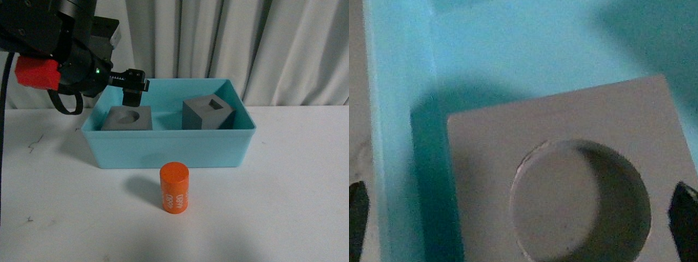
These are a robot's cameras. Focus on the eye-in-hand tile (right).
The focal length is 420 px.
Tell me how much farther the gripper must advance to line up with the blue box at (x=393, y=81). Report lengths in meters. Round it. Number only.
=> 0.08
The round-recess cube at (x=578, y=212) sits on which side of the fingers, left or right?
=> right
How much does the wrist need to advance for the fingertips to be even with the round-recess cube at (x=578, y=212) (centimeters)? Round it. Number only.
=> 4
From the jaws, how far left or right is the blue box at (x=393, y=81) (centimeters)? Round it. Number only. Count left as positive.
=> 4
